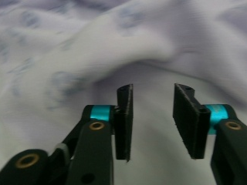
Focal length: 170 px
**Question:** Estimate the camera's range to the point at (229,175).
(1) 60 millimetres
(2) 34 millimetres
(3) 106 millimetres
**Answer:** 1

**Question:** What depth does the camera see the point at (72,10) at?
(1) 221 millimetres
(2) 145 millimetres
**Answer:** 1

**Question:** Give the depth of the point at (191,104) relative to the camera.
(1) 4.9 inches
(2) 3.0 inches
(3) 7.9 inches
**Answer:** 2

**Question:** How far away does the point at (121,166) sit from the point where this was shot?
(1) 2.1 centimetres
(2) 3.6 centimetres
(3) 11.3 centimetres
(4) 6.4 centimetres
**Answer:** 3

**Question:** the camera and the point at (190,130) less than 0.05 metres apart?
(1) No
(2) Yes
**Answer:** 1

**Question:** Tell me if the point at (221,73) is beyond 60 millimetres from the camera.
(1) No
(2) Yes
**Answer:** 2

